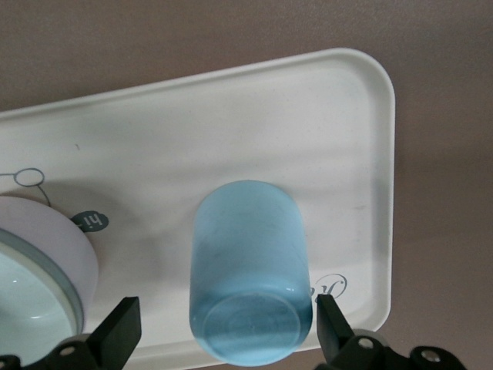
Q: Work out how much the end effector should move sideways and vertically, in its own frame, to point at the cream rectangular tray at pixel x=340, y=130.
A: 6.6 centimeters right; 9.5 centimeters up.
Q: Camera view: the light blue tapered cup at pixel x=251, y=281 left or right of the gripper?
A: Right.
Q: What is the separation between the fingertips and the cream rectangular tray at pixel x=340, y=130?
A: 11.8 centimeters.
